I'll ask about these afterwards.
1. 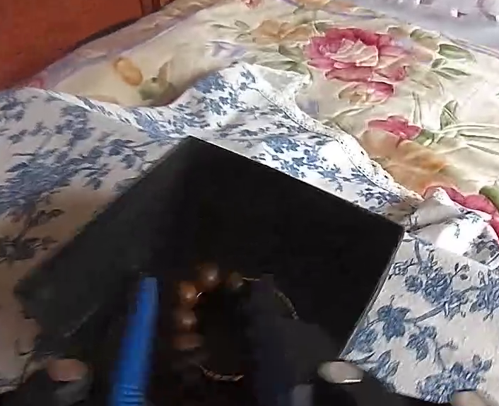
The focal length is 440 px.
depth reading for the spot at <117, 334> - 4 in
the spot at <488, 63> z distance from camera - 39 in
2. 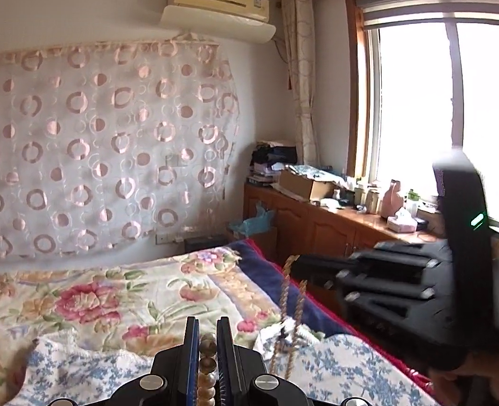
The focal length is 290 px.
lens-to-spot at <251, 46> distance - 87 in
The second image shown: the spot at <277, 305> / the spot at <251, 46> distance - 81 in
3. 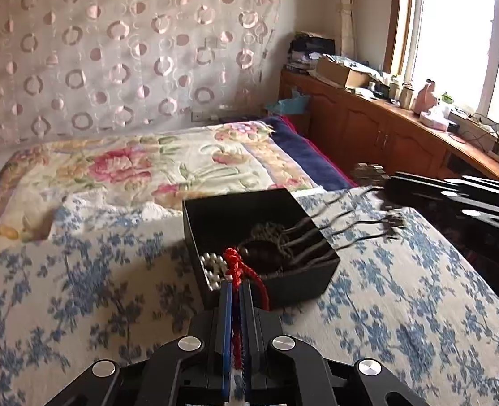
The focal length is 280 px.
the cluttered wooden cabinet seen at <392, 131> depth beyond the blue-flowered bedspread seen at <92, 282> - 43 in
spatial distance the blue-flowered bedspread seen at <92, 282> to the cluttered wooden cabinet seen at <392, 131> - 60 in
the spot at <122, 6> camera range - 54 in
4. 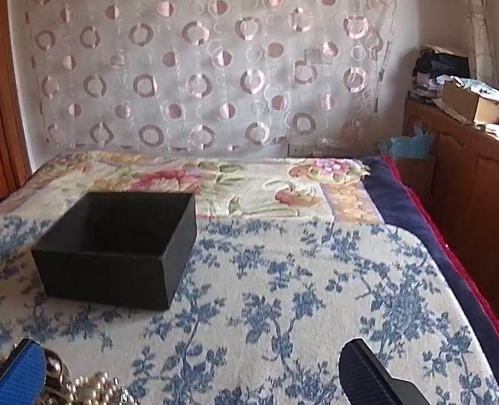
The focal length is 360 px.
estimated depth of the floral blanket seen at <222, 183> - 51 in
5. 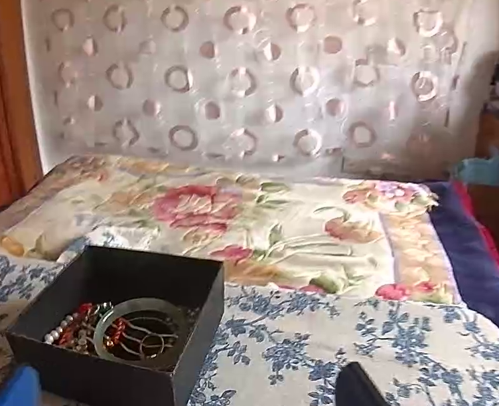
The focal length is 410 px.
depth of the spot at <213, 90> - 81 in
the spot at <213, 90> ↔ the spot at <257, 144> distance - 14 in
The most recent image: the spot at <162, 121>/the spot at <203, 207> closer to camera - the spot at <203, 207>
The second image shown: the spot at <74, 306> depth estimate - 37 in
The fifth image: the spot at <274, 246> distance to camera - 41 in
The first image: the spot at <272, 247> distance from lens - 9 in
